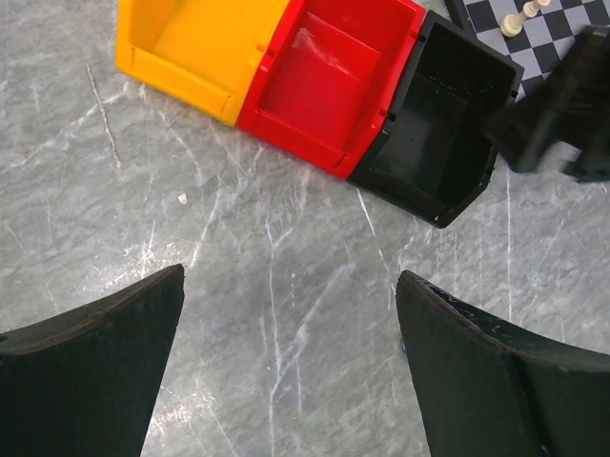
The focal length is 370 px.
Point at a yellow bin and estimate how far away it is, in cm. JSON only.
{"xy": [195, 49], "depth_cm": 38.5}
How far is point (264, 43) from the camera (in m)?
0.32
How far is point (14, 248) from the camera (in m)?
0.33
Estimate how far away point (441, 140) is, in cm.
44.1
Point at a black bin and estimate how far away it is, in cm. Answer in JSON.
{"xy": [429, 162], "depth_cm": 43.5}
